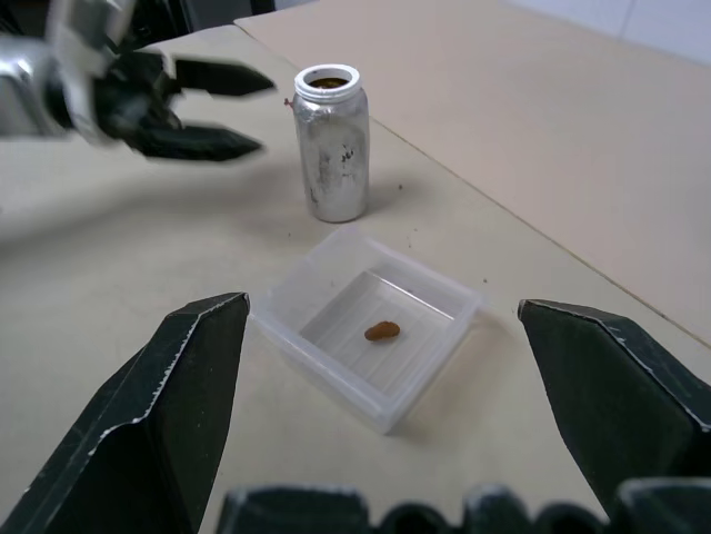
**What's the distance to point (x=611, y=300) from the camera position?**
28.7 cm

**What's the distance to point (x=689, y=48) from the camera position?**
51.7 cm

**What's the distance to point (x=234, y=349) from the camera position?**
9.4 cm

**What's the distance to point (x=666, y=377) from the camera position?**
6.4 cm

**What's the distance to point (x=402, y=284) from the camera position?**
30.8 cm

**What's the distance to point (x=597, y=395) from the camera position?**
7.5 cm

